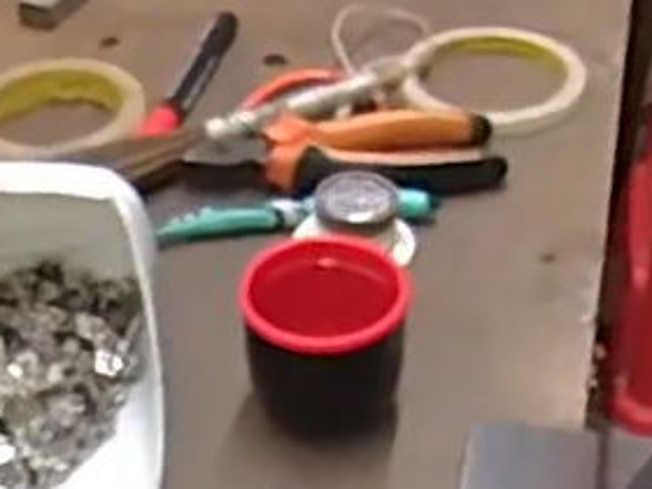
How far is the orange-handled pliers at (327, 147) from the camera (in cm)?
67.8
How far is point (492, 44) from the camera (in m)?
0.729
